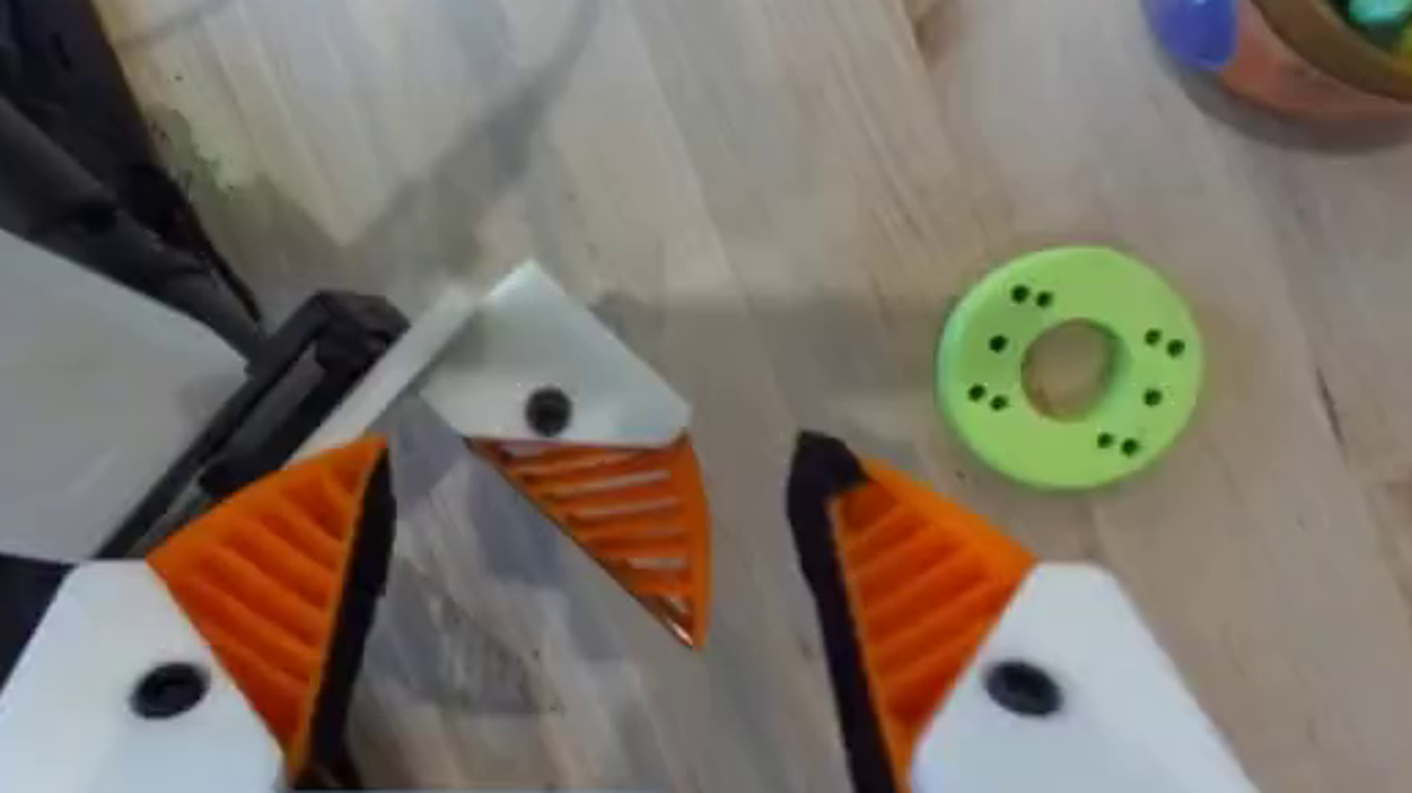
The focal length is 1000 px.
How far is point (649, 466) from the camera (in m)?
0.229
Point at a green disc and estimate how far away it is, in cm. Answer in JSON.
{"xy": [1068, 362], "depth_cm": 37.5}
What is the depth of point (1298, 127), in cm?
35.6
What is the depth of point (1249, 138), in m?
0.359
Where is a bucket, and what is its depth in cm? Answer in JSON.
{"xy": [1301, 15], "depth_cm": 27.1}
